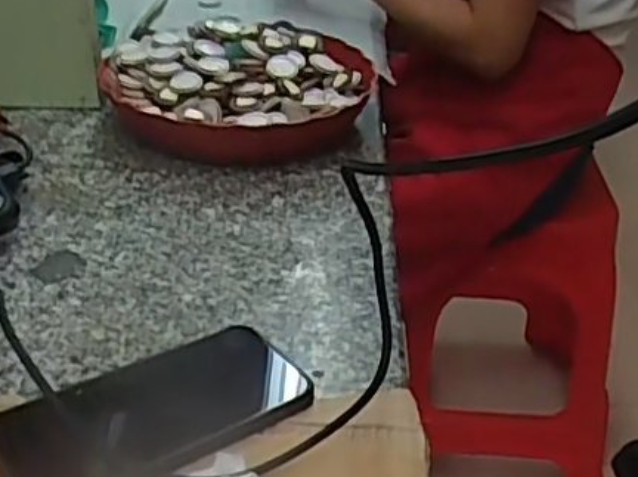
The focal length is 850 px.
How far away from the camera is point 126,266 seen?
596mm

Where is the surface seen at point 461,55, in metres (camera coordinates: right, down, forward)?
(0.168, -0.216, 0.993)

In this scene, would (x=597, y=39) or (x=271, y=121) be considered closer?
(x=271, y=121)

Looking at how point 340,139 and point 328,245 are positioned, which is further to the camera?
point 340,139

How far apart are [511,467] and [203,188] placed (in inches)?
32.16

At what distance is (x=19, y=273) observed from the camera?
587mm

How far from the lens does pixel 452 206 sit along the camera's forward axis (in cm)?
106.1

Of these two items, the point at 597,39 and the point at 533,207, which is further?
the point at 533,207

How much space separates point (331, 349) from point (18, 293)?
21.3 centimetres

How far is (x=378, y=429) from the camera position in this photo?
45.6 centimetres

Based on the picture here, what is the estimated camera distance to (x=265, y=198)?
67.4cm

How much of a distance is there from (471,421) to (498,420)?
4.4 centimetres

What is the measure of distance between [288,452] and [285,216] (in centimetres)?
26.1

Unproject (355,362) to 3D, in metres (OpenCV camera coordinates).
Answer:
(0.022, 0.075, 0.508)

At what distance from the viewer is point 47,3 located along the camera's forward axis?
0.78 metres

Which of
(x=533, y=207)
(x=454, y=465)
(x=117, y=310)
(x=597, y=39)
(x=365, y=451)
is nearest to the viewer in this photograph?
(x=365, y=451)

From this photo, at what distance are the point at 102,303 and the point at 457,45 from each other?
0.59 m

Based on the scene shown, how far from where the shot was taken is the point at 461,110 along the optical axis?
3.347ft

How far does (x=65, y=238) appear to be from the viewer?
0.62 meters

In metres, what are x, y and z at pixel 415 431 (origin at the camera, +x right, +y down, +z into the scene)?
(0.053, 0.106, 0.460)

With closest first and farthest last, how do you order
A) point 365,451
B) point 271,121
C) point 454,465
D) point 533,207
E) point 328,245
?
point 365,451 → point 328,245 → point 271,121 → point 533,207 → point 454,465

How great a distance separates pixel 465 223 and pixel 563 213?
0.17 m

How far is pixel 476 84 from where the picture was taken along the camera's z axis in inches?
40.45
